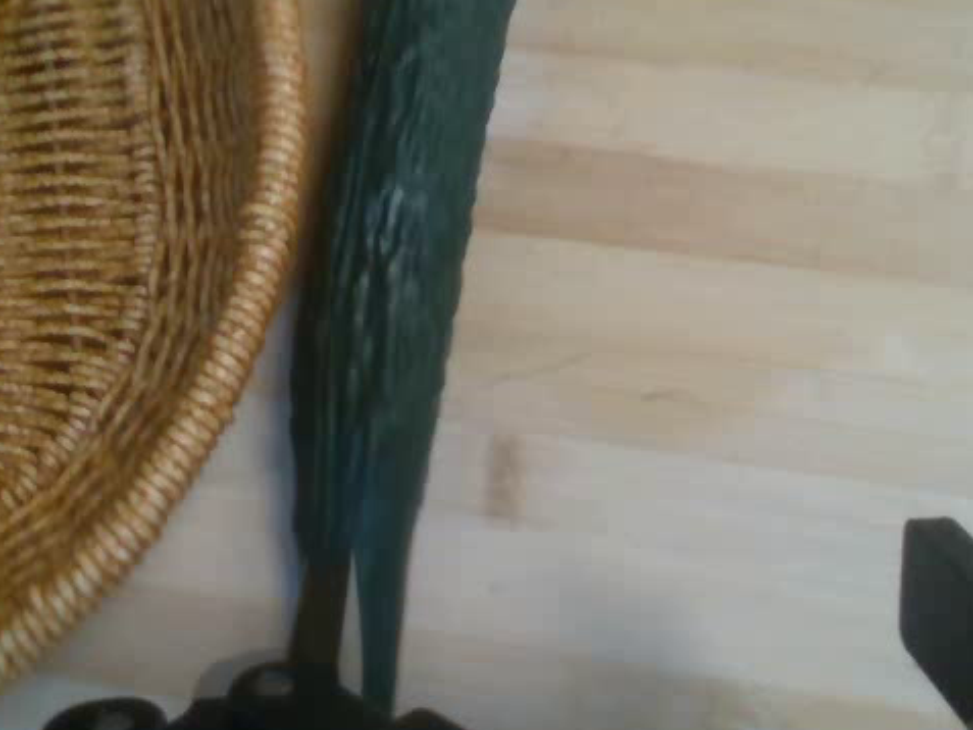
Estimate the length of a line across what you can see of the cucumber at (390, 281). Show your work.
Actual span: about 3.2 cm
Edges: (311, 267), (457, 293)
Span in pixels = sqrt((457 - 311)^2 + (293 - 267)^2) = 148 px
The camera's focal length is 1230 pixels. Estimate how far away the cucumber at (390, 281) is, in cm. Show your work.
Distance = focal length * actual span / span in pixels = 1230 * 3.2 / 148 = 26.6 cm
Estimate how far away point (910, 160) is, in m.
0.29
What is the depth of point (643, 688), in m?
0.27
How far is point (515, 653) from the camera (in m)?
0.28
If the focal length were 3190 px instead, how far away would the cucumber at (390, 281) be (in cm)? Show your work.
Distance = focal length * actual span / span in pixels = 3190 * 3.2 / 148 = 69.0 cm
